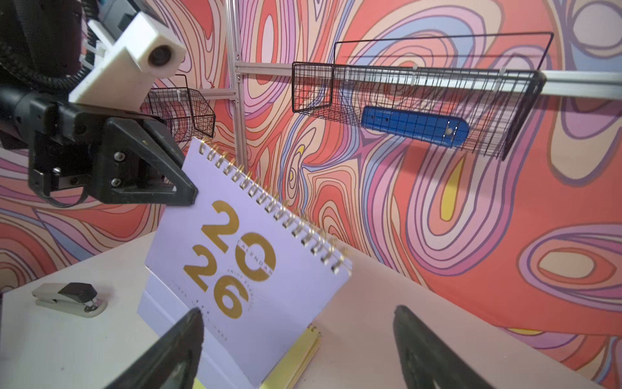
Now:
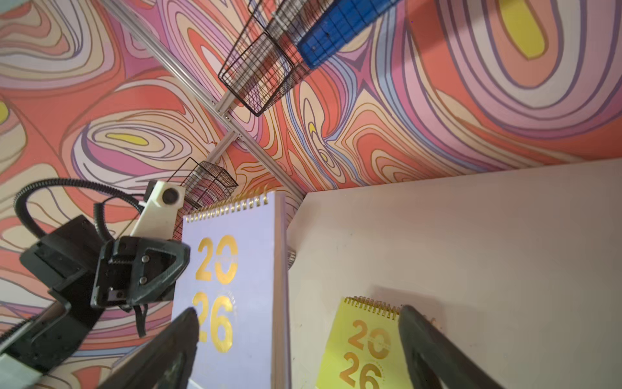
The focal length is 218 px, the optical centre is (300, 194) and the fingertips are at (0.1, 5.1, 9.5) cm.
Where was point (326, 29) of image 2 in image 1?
[390, 117]
